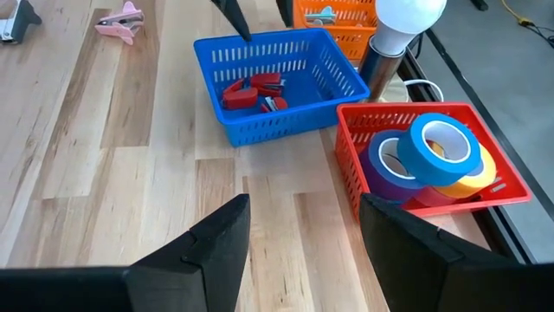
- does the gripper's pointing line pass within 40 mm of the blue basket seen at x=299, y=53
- Nope
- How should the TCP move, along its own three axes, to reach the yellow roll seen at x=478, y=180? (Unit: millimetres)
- Measured from the fingertips in the gripper's frame, the yellow roll seen at x=478, y=180 lies 162 mm to the right, 51 mm down and 127 mm forward.
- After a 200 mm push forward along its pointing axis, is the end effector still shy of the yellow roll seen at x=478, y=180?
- Nope
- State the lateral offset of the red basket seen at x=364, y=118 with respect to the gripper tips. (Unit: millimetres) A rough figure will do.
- Looks like 71 mm to the right.
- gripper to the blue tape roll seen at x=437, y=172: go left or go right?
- Right, as far as I can tell.
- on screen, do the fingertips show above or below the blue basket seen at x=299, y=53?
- In the picture, the fingertips are below the blue basket seen at x=299, y=53.
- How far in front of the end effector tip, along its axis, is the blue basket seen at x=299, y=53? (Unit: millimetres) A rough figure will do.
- 266 mm or so.
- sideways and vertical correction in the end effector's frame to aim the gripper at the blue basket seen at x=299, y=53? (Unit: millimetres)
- Shift 9 mm to the right and 53 mm up.
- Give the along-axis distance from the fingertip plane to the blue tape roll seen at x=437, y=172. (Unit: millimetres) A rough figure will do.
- Approximately 106 mm.
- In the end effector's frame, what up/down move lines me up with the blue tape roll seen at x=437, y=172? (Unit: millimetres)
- Move 33 mm down.
